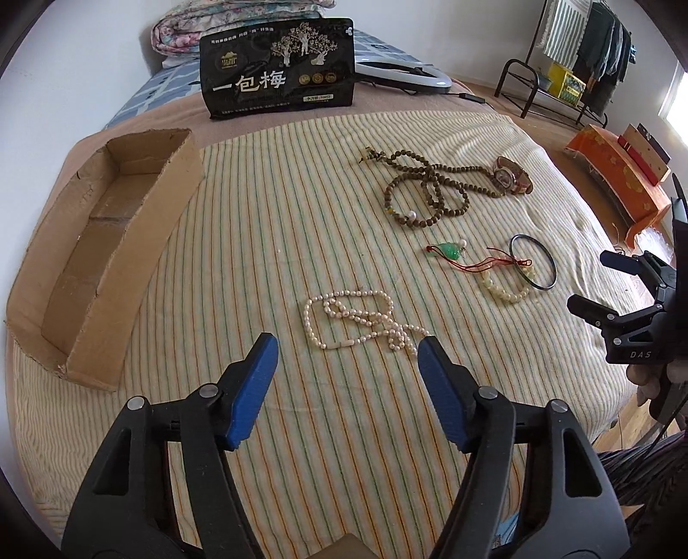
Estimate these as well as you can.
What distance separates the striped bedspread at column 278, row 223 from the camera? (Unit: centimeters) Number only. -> 22.9
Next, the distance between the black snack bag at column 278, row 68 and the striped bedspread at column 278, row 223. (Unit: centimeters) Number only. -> 27.5
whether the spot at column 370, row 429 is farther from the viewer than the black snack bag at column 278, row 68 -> No.
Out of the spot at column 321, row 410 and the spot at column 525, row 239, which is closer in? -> spot at column 321, row 410
